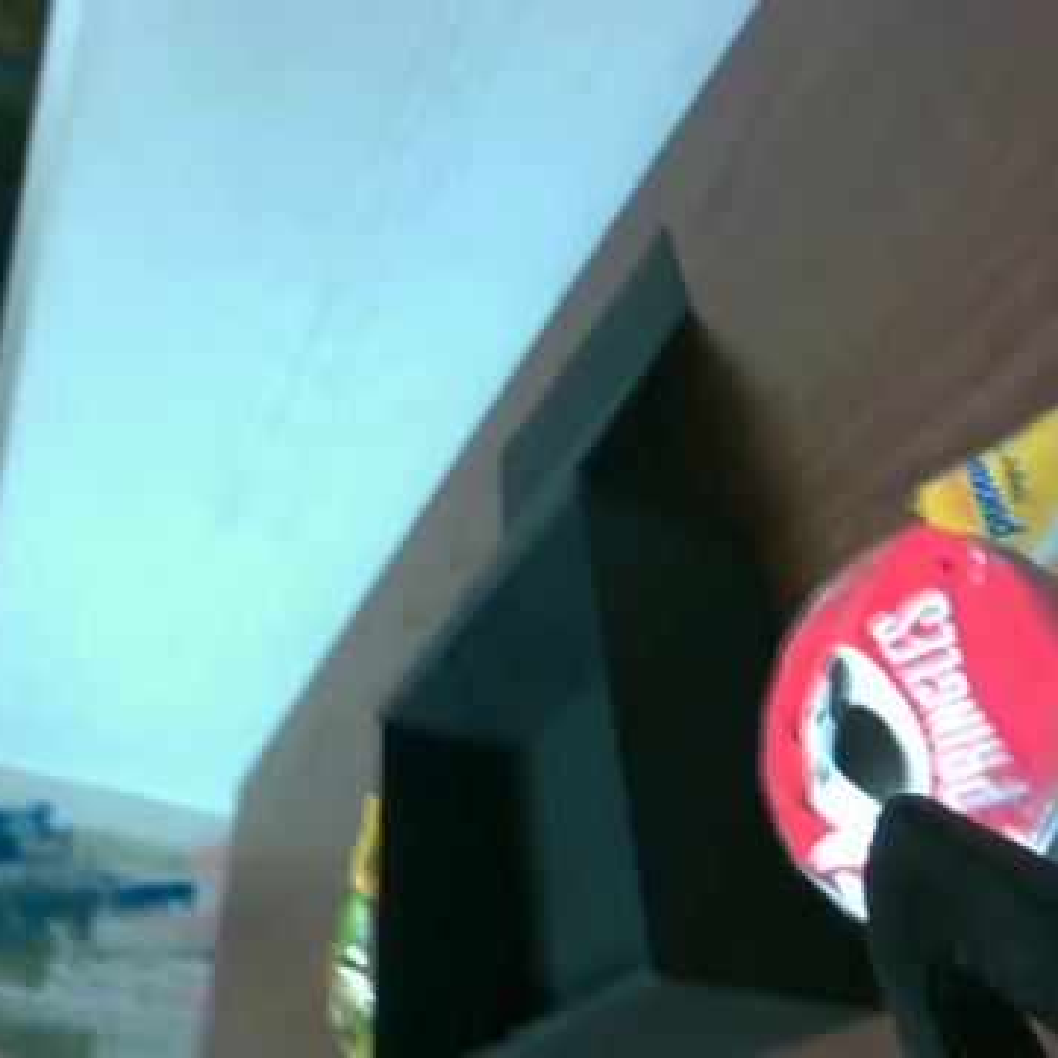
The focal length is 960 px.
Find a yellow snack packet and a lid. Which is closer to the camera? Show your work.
Yellow snack packet: at (1044, 495), depth: about 24.1 cm
Lid: at (947, 689), depth: about 15.9 cm
Comparison: 15.9 < 24.1
Closer to the camera: lid
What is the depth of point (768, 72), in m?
0.482
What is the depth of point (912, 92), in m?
0.371
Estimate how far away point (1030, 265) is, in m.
0.294
